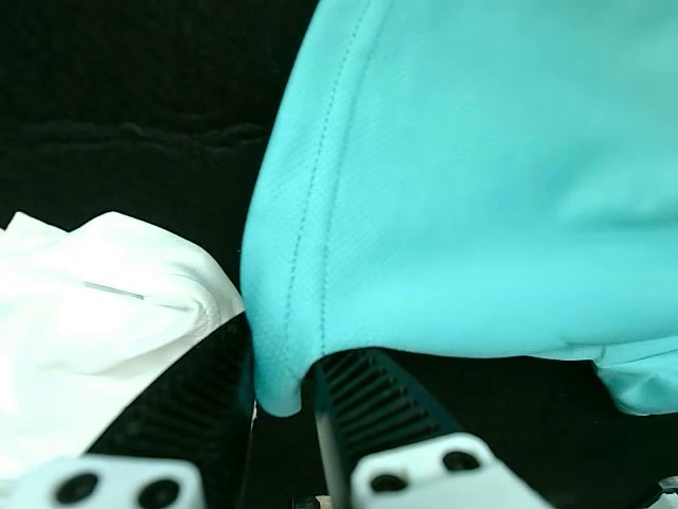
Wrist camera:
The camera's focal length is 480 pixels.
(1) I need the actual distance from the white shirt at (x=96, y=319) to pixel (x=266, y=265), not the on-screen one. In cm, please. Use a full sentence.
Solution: As the crow flies, the white shirt at (x=96, y=319) to pixel (x=266, y=265) is 8.9 cm.
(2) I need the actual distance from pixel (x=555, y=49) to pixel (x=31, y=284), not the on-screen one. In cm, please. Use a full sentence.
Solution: As the crow flies, pixel (x=555, y=49) to pixel (x=31, y=284) is 19.7 cm.
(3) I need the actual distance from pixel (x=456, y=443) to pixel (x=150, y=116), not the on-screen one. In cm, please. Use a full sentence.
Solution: As the crow flies, pixel (x=456, y=443) to pixel (x=150, y=116) is 15.7 cm.
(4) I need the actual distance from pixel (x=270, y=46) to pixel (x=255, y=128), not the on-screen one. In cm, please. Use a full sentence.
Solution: As the crow flies, pixel (x=270, y=46) to pixel (x=255, y=128) is 3.0 cm.
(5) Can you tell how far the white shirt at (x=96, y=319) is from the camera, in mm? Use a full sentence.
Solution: The white shirt at (x=96, y=319) sits 180 mm from the camera.
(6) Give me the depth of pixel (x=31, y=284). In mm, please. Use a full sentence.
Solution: From the viewpoint of this photo, pixel (x=31, y=284) is 174 mm away.
